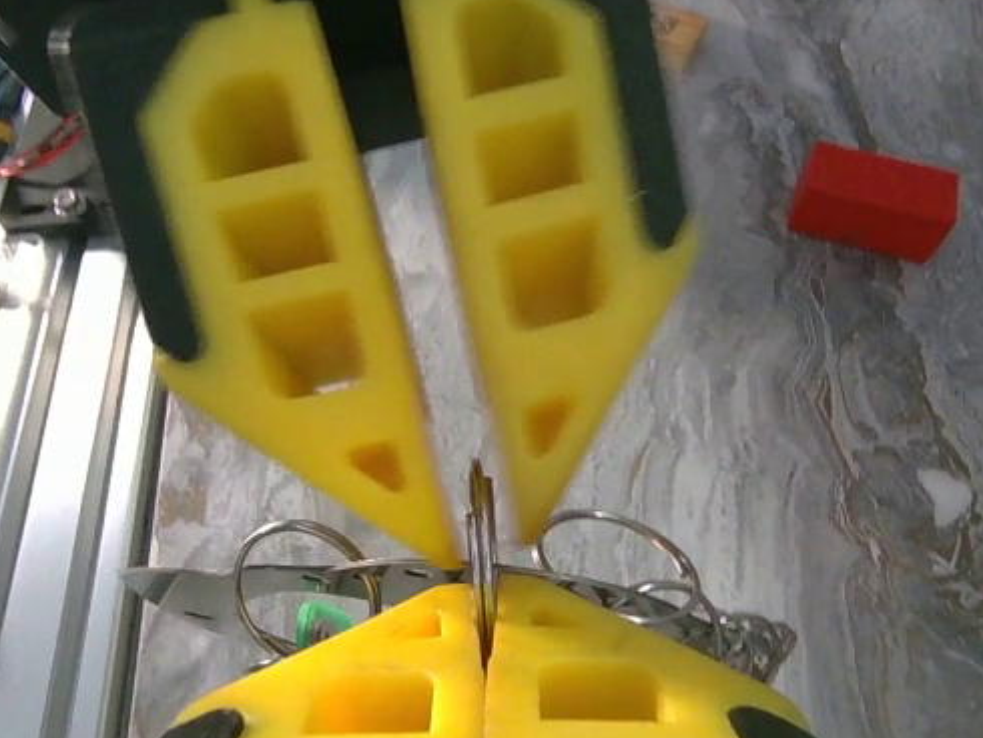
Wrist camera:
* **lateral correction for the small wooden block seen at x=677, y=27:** Right
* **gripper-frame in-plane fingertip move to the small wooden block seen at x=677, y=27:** 0.105 metres to the right, 0.040 metres up
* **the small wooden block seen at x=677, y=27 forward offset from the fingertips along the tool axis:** 0.364 metres
